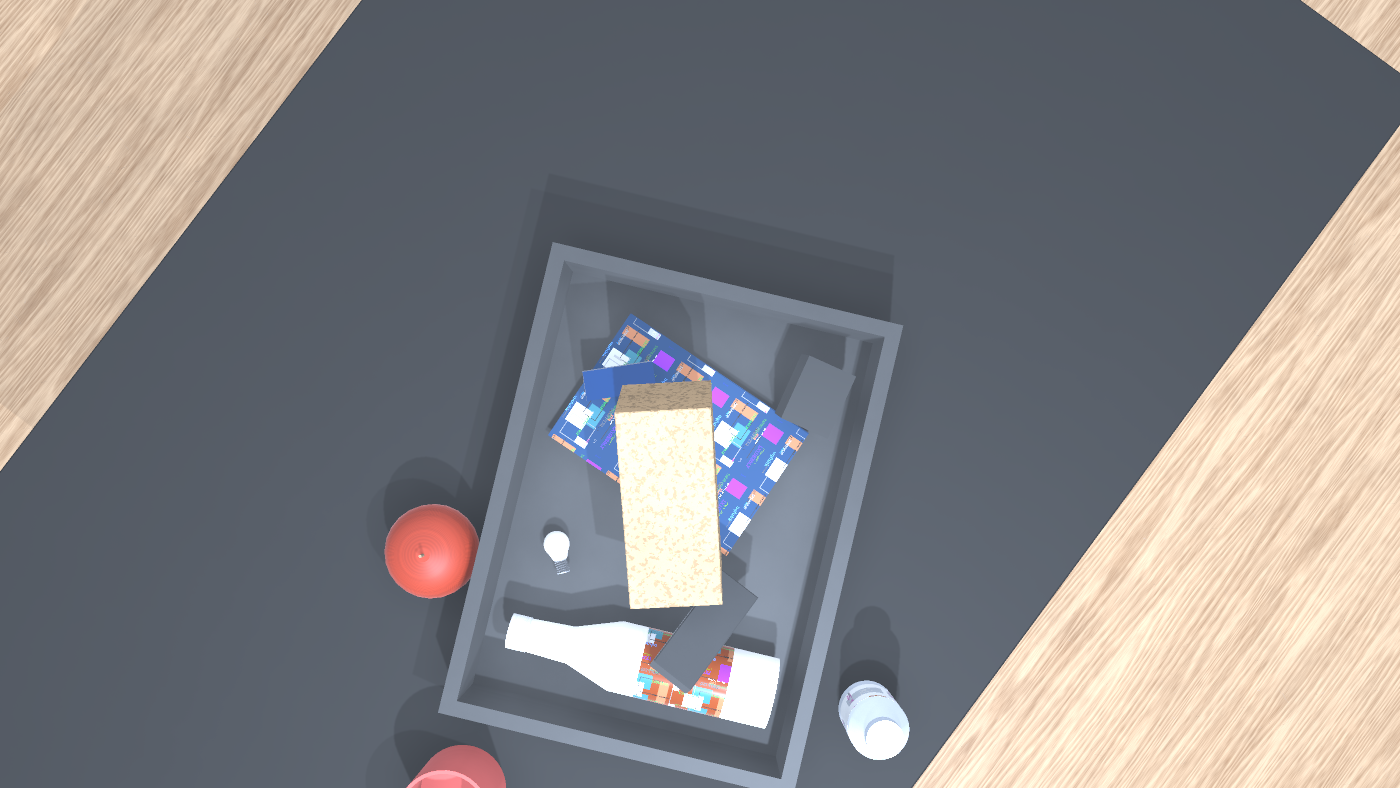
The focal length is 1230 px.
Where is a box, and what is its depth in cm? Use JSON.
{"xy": [669, 494], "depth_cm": 93.7}
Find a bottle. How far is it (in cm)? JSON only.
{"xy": [873, 720], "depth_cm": 98.7}
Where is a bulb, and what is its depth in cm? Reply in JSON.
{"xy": [558, 550], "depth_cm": 106.7}
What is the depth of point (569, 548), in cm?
108.8
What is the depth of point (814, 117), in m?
1.10
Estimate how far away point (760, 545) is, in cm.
108.8
